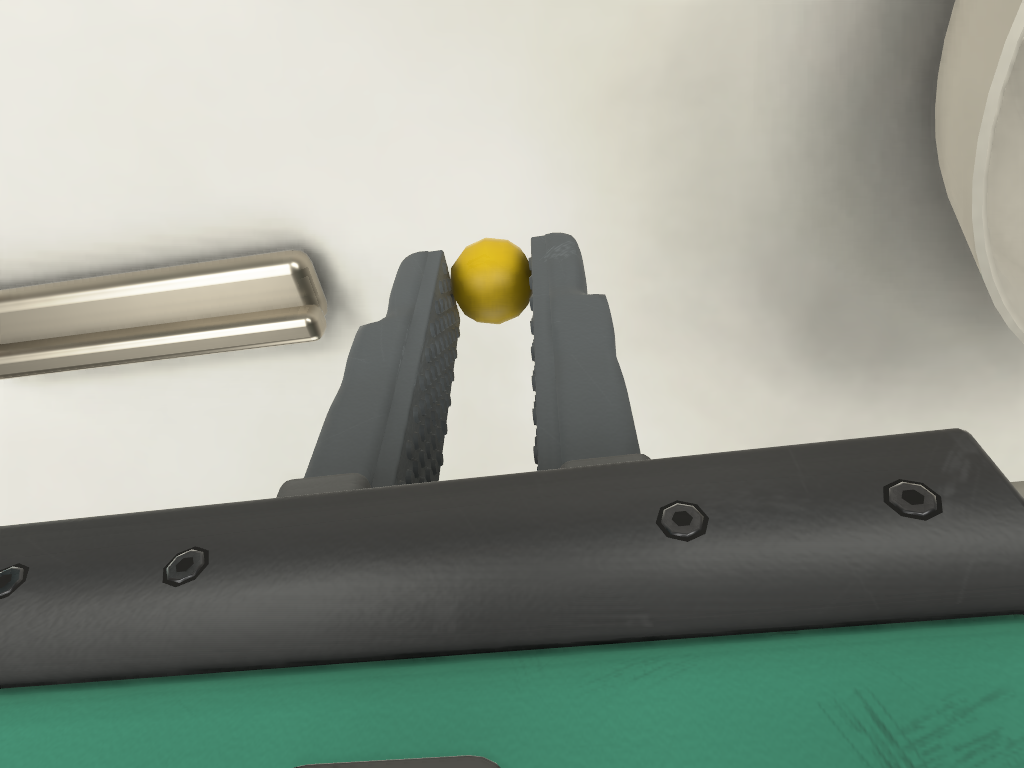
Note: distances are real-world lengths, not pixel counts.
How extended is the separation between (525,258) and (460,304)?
18 mm

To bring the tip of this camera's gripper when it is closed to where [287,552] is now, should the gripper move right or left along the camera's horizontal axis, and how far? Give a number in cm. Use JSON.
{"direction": "left", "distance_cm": 1.9}

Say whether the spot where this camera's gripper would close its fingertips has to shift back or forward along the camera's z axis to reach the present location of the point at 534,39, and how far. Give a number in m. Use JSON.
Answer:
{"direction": "forward", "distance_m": 0.029}

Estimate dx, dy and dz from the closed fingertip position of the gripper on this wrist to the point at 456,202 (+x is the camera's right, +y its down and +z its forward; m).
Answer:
(-0.014, -0.035, 0.058)

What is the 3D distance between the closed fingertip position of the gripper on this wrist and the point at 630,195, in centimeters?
8.0

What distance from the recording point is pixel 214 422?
0.888 ft

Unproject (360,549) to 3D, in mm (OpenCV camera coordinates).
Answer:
(-15, 17, 63)

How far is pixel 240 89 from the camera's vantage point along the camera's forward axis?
18.9 centimetres

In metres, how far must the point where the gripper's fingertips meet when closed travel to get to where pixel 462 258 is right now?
0.01

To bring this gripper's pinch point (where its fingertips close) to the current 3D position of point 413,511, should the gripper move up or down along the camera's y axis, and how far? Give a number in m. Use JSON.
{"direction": "down", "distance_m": 0.038}

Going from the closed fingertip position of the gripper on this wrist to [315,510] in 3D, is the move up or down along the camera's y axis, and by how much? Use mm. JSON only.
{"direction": "down", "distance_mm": 39}

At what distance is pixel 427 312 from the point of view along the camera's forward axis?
0.406ft

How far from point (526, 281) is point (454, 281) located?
0.02 m

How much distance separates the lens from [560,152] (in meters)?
0.20

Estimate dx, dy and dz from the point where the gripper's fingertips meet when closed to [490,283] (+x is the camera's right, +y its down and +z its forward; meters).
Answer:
(0.000, 0.003, -0.013)

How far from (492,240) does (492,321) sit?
18 mm

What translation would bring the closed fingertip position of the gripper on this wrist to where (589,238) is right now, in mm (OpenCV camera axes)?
(31, -25, 65)

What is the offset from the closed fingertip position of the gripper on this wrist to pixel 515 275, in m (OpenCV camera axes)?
(0.005, 0.001, -0.011)

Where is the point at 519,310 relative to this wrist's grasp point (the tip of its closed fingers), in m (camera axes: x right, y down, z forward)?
(0.006, 0.008, -0.006)

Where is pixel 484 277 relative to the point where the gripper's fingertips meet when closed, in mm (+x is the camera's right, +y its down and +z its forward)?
(-2, 2, -13)
